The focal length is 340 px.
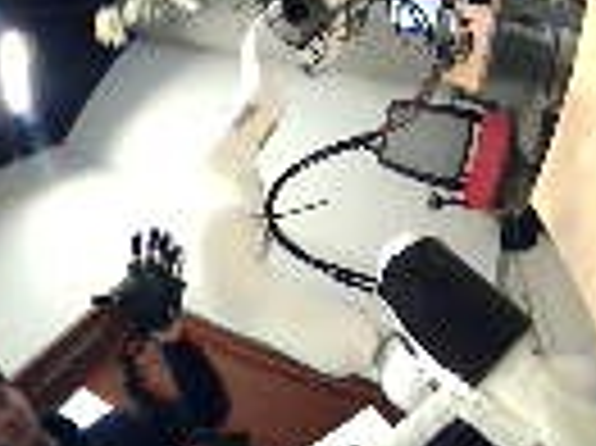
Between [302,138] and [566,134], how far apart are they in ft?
7.34

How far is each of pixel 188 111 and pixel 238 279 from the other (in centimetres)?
240.1

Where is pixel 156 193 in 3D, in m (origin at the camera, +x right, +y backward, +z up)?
(-0.967, -2.326, 0.162)

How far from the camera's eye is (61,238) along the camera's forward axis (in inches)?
78.73

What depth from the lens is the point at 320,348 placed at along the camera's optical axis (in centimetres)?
44.6

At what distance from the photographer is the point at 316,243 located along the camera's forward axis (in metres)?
2.36

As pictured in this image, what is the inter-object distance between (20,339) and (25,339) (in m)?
0.03

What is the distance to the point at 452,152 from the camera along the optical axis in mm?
1768

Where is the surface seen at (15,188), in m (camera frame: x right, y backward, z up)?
(-2.105, -2.191, 0.082)

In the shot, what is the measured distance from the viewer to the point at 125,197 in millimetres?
2287

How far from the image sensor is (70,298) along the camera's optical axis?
175.0 cm

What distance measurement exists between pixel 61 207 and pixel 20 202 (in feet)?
1.14

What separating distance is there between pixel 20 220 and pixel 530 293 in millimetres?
3239

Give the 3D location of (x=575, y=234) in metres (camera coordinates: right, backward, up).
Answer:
(0.414, -0.454, -0.051)

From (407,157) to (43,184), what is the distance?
8.364 feet

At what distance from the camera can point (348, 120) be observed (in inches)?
104.04

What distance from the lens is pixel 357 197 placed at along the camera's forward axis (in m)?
2.48

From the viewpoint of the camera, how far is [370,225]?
2399 mm
